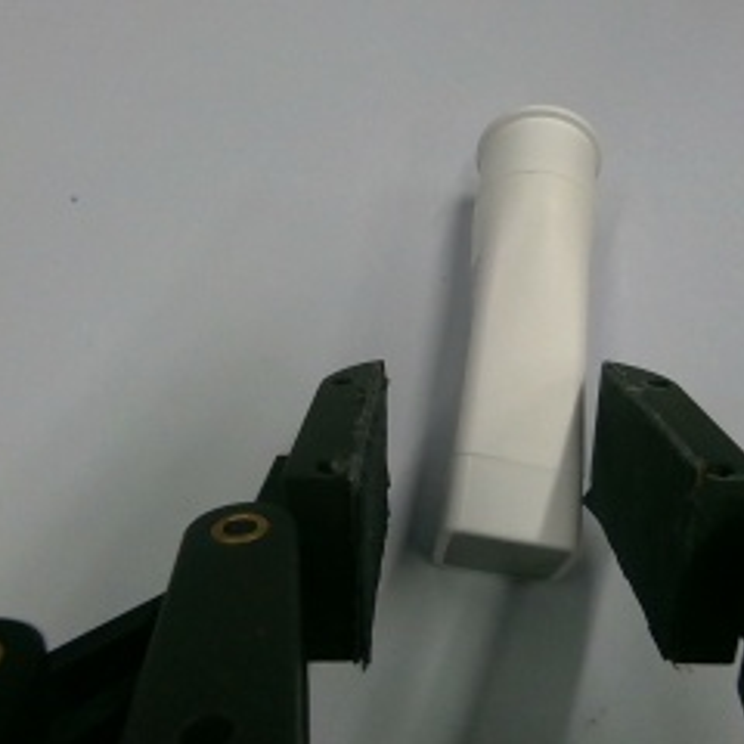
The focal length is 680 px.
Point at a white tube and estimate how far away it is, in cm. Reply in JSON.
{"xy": [509, 534], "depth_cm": 9.4}
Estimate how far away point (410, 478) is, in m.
0.119
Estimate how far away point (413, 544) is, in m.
0.112
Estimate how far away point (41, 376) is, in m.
0.125
